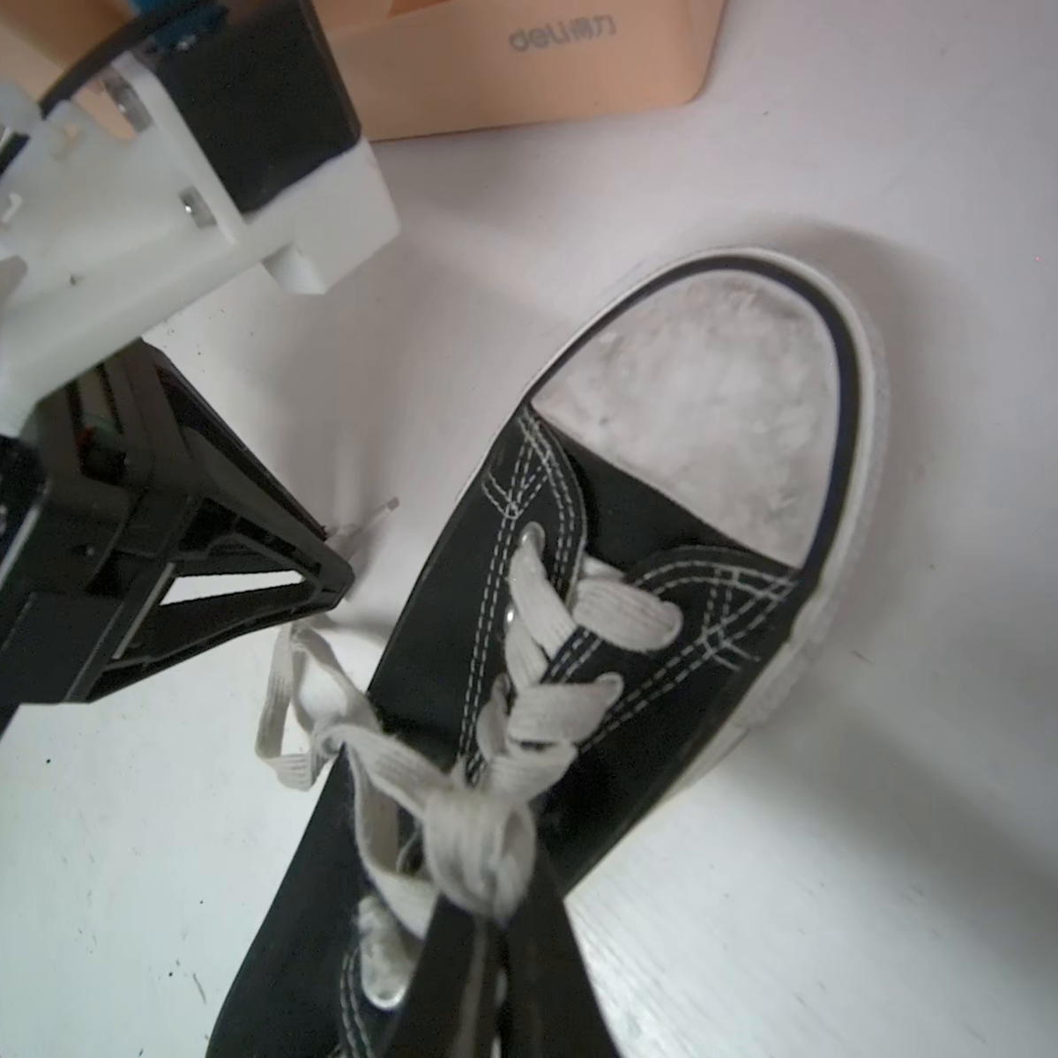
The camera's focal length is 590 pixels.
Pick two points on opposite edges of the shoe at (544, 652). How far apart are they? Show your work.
True size ≈ 20.2 cm
Edges: (248, 951), (866, 330)
Size in the image = √((866 − 248)² + (951 − 330)²) = 876 px
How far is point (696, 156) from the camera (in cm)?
16.4
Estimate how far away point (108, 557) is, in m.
0.122
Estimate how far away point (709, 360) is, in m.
0.117
